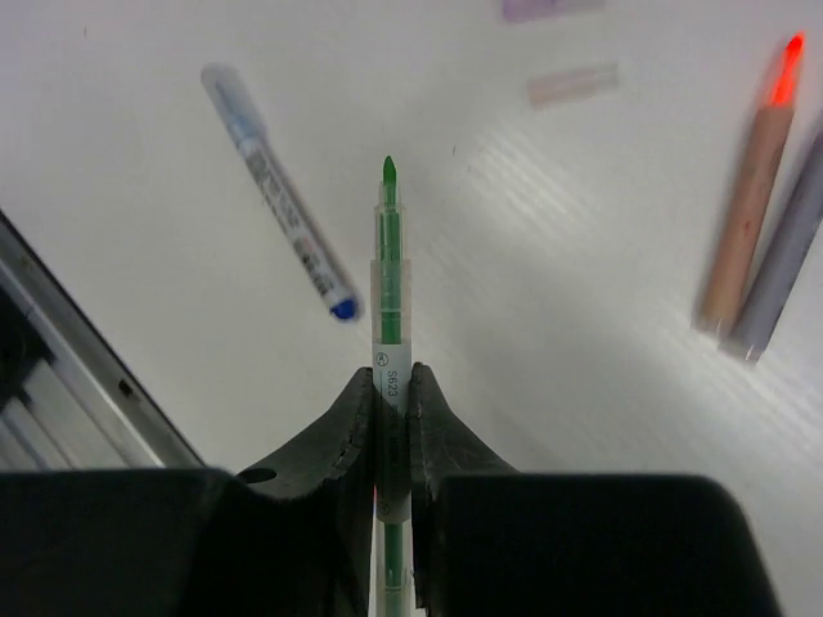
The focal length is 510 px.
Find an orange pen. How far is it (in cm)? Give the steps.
Position in the image: (773, 121)
Endpoints: (714, 330), (795, 36)
Apparent size = sqrt((795 - 714)^2 + (330 - 36)^2) = 305 px
Real size ≈ 10.4 cm
Depth = focal length * real size / apparent size = 510 * 10.4 / 305 = 17.4 cm
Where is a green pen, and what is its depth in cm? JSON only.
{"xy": [390, 266], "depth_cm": 13.1}
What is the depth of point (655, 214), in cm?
18.7
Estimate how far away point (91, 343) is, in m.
0.262
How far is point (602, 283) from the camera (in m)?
0.193
